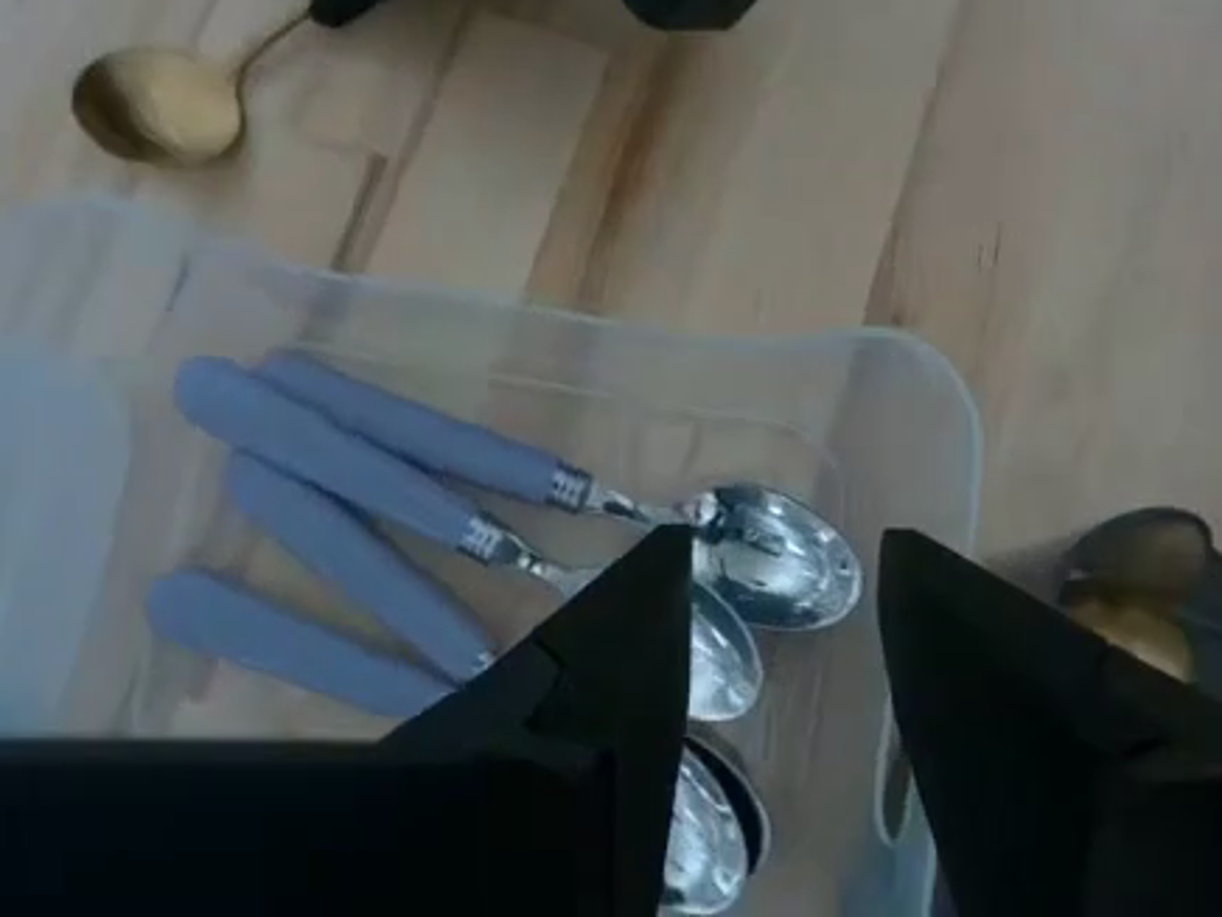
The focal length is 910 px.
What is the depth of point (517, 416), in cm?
24.9
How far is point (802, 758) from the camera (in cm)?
23.9
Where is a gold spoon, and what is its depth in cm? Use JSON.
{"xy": [155, 99], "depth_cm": 25.6}
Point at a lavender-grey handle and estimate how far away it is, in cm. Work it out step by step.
Pixel: (228, 402)
Edge pixels: (179, 373), (467, 542)
Size in the image = sqrt((467 - 179)**2 + (542 - 373)**2) = 334 px
Real size ~ 9.0 cm
Distance from the camera = focal length * real size / size in the image = 910 * 9.0 / 334 = 24.5 cm
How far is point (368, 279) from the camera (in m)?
0.253
